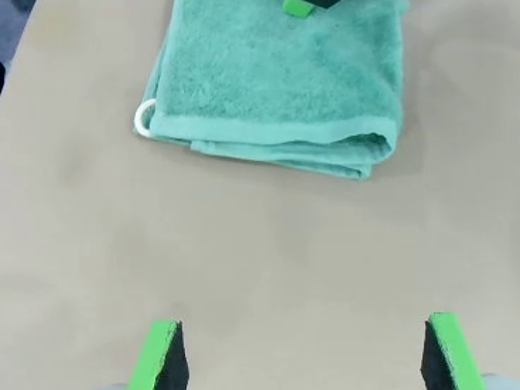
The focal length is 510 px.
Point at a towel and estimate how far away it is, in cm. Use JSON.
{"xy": [264, 82], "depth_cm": 39.1}
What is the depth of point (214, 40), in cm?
40.0
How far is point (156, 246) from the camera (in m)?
0.361
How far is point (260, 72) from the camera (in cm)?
39.3
